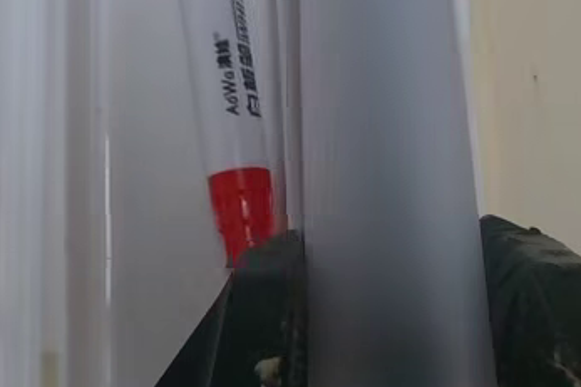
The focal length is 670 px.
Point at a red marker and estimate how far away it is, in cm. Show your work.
Location: (230, 103)
Edges: (185, 26), (246, 17)
Size in pixels = √((246 - 185)² + (26 - 17)²) = 62 px
Physical size ≈ 1.4 cm
Depth = focal length × physical size / size in pixels = 670 × 1.4 / 62 = 15.1 cm
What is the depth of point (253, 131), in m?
0.144
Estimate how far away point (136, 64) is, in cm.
15.6
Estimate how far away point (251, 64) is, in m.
0.150
